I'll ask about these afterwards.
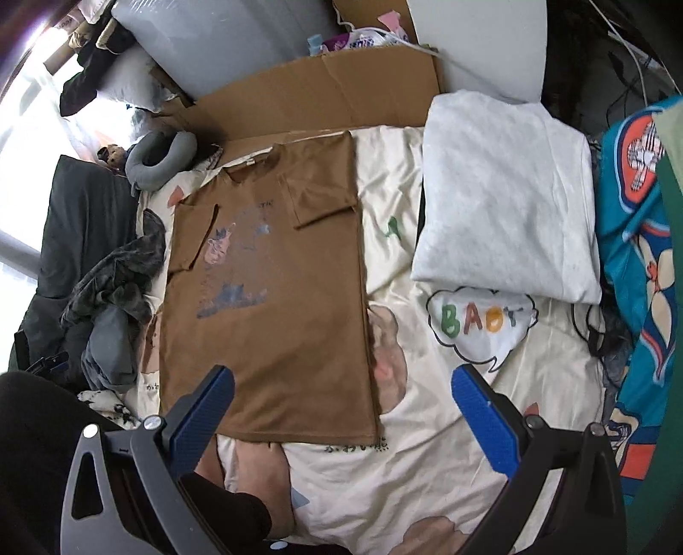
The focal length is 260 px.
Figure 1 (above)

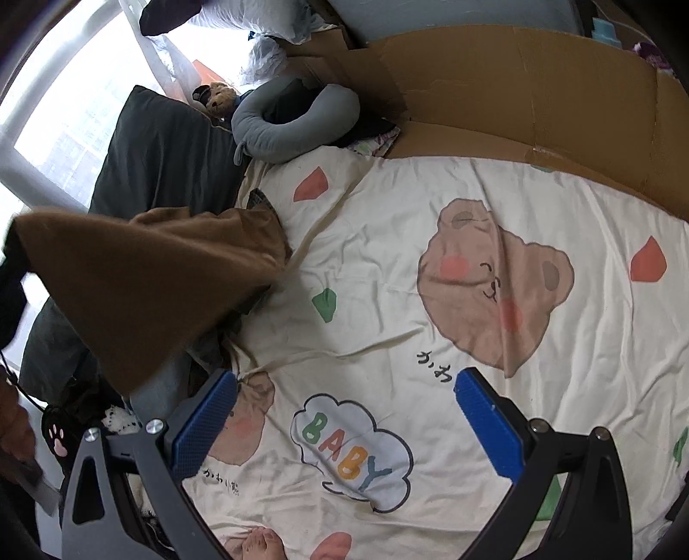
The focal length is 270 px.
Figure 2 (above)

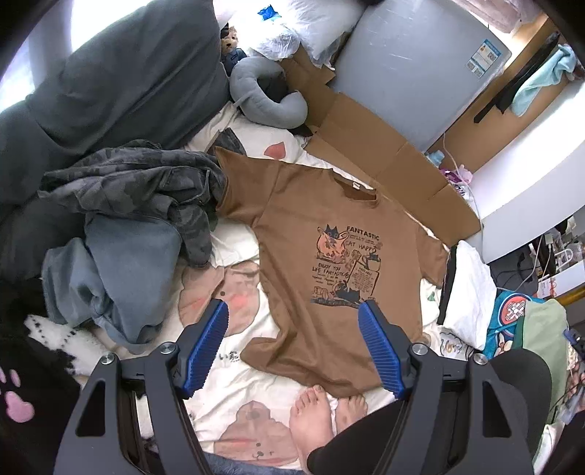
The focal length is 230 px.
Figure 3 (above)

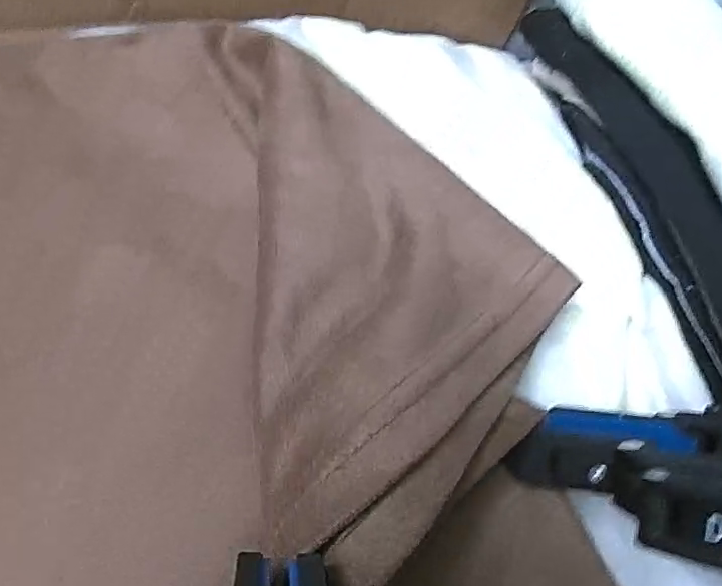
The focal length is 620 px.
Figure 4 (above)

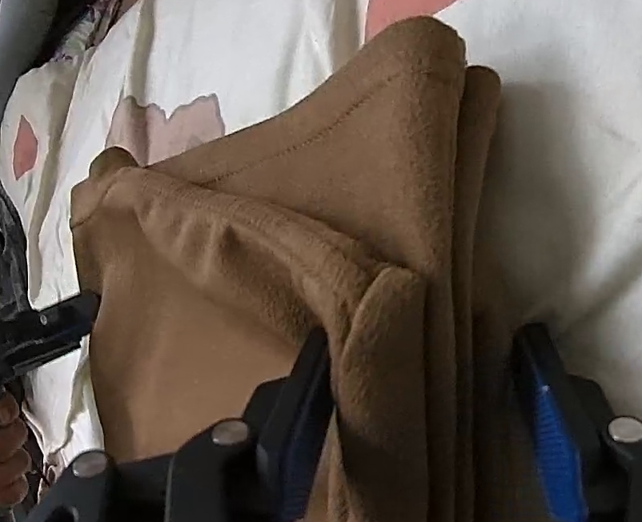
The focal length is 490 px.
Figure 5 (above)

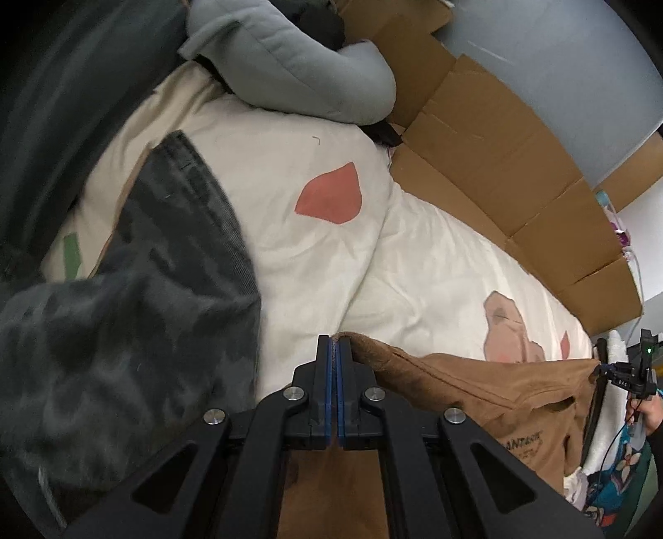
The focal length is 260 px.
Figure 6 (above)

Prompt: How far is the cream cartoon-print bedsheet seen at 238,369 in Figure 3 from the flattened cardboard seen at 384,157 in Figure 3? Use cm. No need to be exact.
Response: Approximately 80cm.

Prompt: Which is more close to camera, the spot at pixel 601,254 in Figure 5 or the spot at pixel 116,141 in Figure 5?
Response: The spot at pixel 601,254 in Figure 5 is the nearer one.

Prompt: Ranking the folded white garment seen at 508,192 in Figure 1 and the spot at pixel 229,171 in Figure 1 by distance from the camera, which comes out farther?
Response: The spot at pixel 229,171 in Figure 1 is further.

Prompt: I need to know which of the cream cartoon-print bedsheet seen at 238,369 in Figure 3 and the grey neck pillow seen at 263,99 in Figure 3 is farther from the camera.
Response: I'd go with the grey neck pillow.

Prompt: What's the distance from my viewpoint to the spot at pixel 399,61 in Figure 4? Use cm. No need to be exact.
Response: I'd estimate 30cm.

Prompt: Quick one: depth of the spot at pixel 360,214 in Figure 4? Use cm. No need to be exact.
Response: 21cm from the camera.

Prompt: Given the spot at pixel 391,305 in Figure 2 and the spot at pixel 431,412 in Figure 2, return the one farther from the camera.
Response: Looks like the spot at pixel 391,305 in Figure 2.

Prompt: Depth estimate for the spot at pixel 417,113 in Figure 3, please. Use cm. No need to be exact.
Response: It's 56cm away.

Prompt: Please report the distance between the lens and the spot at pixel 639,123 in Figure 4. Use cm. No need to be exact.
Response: 27cm from the camera.

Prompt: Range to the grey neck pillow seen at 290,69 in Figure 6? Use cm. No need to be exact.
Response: I'd say 16cm.

